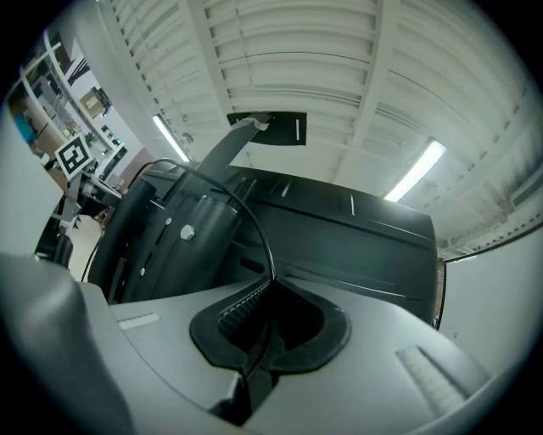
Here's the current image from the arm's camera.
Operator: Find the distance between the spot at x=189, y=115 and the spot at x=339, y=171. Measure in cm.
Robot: 234.2
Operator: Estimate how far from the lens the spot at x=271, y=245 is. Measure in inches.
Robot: 8.6
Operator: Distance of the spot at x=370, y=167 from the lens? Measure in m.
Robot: 1.256
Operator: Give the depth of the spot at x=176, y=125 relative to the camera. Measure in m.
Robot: 1.698
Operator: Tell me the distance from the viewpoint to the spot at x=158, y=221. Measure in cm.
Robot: 17.2
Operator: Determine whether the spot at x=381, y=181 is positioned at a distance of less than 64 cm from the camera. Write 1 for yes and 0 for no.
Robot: 0
